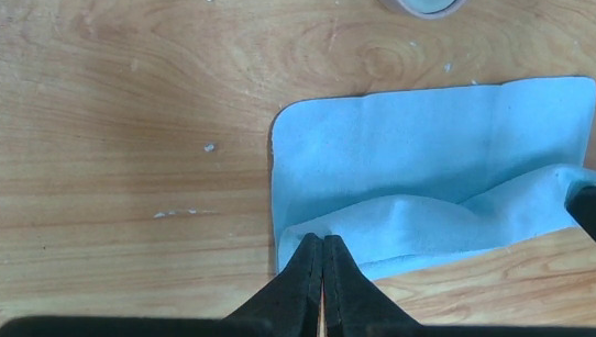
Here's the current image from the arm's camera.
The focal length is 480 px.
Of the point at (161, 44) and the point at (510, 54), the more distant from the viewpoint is the point at (510, 54).
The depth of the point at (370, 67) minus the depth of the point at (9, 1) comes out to 0.035 metres.
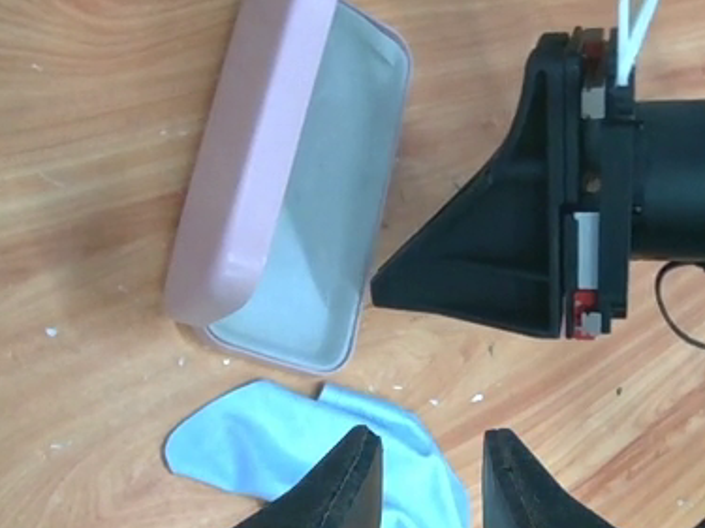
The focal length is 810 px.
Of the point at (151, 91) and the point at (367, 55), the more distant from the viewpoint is the point at (367, 55).
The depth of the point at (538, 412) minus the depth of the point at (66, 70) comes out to 0.091 metres.
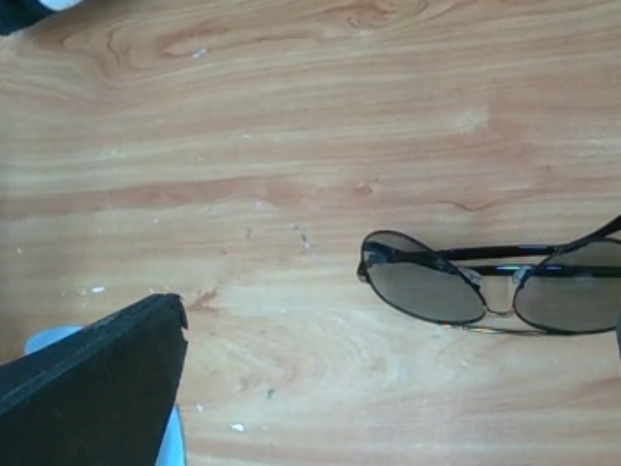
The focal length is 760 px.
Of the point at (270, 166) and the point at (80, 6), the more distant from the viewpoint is the point at (80, 6).
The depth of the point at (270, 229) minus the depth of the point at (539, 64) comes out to 0.059 metres.
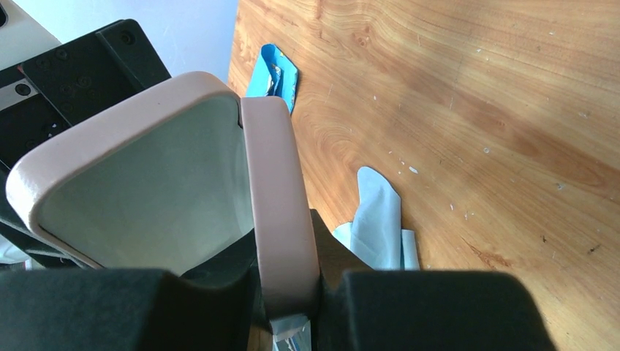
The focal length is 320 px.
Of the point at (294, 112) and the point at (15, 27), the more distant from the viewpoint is the point at (294, 112).
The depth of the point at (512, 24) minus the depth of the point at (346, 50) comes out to -0.126 metres.
